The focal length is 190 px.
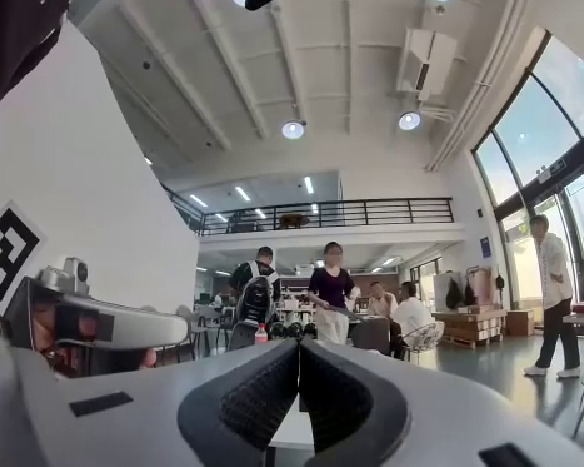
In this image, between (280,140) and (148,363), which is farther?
(280,140)

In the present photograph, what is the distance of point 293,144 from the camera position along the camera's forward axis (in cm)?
548.5

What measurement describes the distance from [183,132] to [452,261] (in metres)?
8.617

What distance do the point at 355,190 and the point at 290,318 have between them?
12.434 ft

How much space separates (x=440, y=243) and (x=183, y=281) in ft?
19.734

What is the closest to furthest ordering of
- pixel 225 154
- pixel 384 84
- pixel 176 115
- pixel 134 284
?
pixel 134 284
pixel 384 84
pixel 176 115
pixel 225 154

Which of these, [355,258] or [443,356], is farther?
[355,258]

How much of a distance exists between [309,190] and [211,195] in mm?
3406

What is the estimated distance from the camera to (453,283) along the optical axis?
3724 millimetres

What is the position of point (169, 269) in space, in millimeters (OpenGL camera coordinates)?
(-1917, -543, -2632)

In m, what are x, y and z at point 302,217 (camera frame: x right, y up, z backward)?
(0.268, 0.440, -5.057)

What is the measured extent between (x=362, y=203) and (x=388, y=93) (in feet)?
9.739

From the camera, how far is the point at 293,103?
15.107 ft

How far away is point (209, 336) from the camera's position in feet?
10.512

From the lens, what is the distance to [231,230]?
5.368 meters

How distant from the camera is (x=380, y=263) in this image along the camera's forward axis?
6165 millimetres

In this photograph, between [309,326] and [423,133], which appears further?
[423,133]

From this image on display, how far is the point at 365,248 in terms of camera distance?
4744mm

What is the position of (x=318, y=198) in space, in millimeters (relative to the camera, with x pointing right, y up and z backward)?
(921, 1242, -6581)

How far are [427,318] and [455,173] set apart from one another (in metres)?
4.488

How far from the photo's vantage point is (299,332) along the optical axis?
11.775 feet

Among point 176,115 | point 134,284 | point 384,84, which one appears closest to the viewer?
point 134,284

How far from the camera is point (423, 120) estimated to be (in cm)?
428.2
